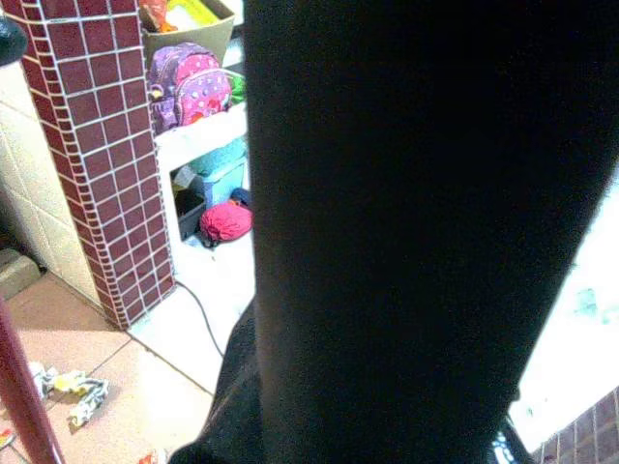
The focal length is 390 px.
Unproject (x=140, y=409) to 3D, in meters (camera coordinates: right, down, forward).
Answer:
(-0.336, 0.357, 0.775)

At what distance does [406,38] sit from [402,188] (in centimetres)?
2.8

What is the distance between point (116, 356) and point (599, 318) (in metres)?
1.229

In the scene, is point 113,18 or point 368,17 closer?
point 368,17

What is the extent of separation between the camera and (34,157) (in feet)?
2.268

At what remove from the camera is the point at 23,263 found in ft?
3.103

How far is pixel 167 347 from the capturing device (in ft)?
2.901

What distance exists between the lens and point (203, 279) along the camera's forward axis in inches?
41.01

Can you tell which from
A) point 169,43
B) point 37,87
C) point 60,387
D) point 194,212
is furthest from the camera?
point 194,212

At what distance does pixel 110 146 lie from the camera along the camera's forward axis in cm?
66.5

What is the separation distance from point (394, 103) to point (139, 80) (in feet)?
2.327

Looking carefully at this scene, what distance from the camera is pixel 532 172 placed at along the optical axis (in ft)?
0.157

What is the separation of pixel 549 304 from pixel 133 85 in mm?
723

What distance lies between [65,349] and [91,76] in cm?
59.0

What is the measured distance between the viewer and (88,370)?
820 millimetres

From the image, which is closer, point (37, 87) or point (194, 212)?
point (37, 87)

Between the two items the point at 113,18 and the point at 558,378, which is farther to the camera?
the point at 558,378

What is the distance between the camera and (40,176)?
2.364 feet

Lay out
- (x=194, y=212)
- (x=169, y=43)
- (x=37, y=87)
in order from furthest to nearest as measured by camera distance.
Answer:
(x=194, y=212)
(x=169, y=43)
(x=37, y=87)

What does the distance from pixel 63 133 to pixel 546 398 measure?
1.013 meters

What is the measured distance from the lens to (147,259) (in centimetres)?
86.8

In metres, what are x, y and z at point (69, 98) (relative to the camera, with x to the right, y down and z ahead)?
(-0.351, -0.188, 0.570)

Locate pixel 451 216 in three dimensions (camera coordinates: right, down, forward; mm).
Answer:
(18, -2, 50)
